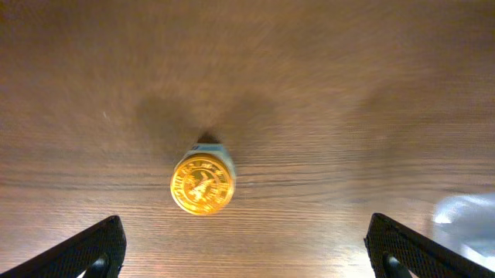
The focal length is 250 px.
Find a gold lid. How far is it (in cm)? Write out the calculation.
Position in the image: (202, 185)
Opposite edges: (174, 199), (228, 171)
Span in pixels = sqrt((228 - 174)**2 + (199 - 171)**2) = 61 px
Physical span ~ 4.0 cm
Distance from the camera = focal length * physical span / span in pixels = 250 * 4.0 / 61 = 16.4 cm
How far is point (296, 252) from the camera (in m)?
0.229
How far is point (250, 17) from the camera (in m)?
0.201
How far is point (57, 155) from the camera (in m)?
0.207
